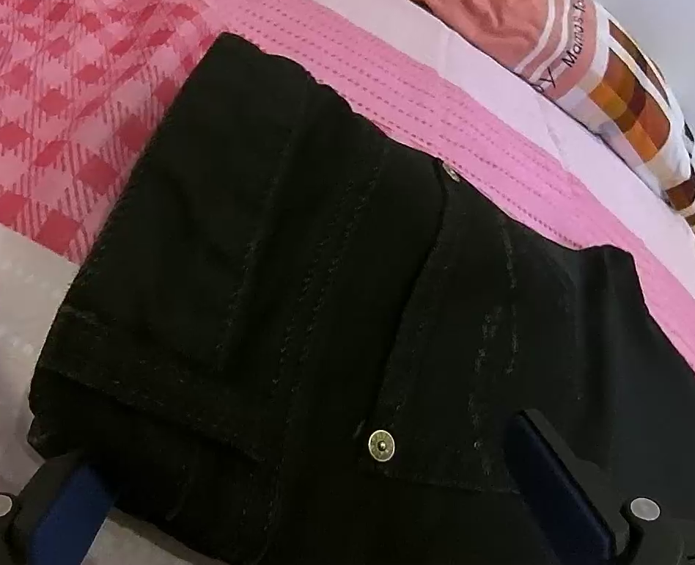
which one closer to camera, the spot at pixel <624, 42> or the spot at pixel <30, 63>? the spot at pixel <30, 63>
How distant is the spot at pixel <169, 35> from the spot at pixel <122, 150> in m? 0.075 m
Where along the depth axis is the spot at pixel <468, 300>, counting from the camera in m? 0.171 m
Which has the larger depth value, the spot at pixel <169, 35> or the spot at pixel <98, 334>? the spot at pixel <169, 35>
